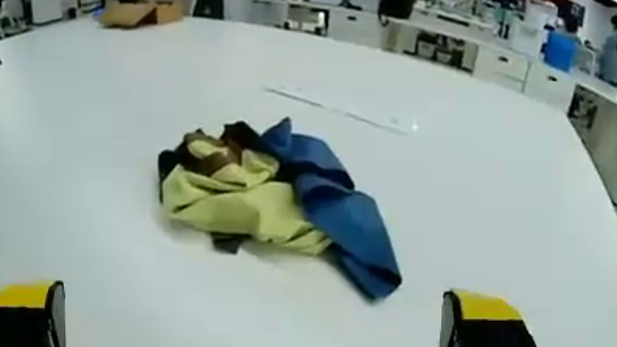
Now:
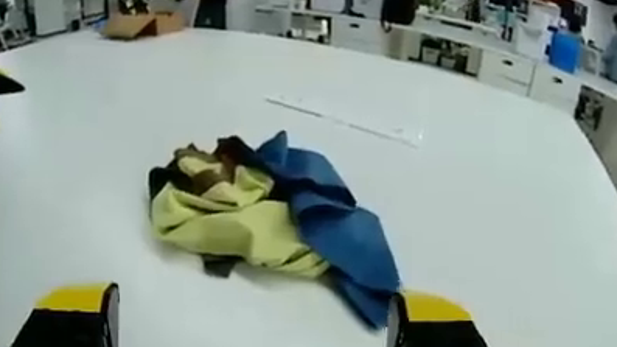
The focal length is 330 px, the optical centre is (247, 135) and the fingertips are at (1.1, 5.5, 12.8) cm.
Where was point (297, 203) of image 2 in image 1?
[301, 184]
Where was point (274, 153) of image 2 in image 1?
[278, 138]
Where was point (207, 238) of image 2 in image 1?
[216, 217]
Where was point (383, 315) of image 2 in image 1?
[382, 289]
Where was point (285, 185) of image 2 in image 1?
[289, 168]
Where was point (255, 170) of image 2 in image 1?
[261, 153]
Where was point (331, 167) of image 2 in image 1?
[332, 152]
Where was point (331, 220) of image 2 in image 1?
[332, 201]
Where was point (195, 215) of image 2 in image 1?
[205, 195]
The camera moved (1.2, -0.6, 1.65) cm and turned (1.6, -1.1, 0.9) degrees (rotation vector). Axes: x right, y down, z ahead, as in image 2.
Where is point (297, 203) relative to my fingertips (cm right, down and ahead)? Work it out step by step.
Match in image 1: (301, 184)
Lens distortion: too large to triangulate
Depth ≈ 27.1 cm
Right of the camera = (x − centre x) × depth ÷ focal length = (297 − 247) × 27.1 ÷ 330 = 4.1 cm
Down from the camera = (y − centre y) × depth ÷ focal length = (203 − 135) × 27.1 ÷ 330 = 5.6 cm
Offset = (right, down, depth) − fingertips = (4.1, 5.6, 27.1) − (1.1, 5.5, 12.8) = (3.0, 0.1, 14.3) cm
Between the fingers? no
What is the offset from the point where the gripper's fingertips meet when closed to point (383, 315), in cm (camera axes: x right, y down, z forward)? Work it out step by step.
Match in image 1: (382, 289)
Lens distortion: too large to triangulate
Depth ≈ 20.5 cm
Right of the camera ≈ 10.1 cm
Down from the camera ≈ 13.4 cm
Offset = (right, down, depth) − fingertips = (10.1, 13.4, 20.5) − (1.1, 5.5, 12.8) = (9.0, 7.9, 7.7) cm
Between the fingers? no
